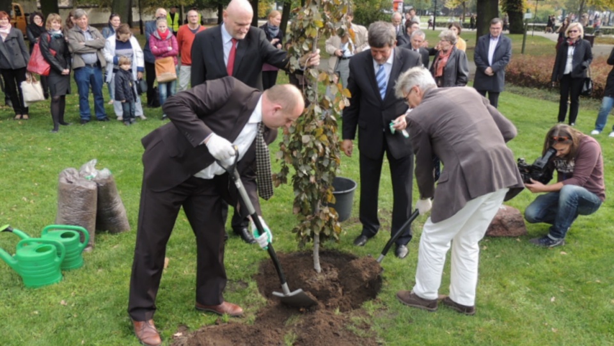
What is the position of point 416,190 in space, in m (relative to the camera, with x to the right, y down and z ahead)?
(1.45, 0.23, 6.87)

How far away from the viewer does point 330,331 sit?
3830 mm

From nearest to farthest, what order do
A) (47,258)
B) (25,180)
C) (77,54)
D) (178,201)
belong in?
(178,201)
(47,258)
(25,180)
(77,54)

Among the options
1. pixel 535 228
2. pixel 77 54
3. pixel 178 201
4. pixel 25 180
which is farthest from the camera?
pixel 77 54

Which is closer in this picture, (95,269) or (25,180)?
(95,269)

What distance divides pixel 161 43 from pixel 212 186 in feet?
24.2

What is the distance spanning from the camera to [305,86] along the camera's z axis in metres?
4.21

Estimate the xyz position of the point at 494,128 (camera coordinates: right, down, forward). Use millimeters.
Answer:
(1337, -314, 3699)

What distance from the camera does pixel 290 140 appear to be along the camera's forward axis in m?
4.18

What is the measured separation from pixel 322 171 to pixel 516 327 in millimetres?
1922

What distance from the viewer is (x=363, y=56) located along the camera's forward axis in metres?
4.73

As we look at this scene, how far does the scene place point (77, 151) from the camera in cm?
799

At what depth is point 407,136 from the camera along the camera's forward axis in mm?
4648

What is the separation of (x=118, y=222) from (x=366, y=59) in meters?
2.97

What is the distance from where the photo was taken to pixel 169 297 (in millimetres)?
4262

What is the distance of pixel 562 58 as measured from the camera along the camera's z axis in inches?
396

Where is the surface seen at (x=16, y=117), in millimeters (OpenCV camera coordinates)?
(-5553, -1053, 9945)

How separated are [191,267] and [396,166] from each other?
210 cm

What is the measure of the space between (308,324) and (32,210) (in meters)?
3.63

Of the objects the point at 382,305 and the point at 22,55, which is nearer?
the point at 382,305

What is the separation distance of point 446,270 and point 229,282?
78.0 inches

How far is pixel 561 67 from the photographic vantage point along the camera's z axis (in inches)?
397
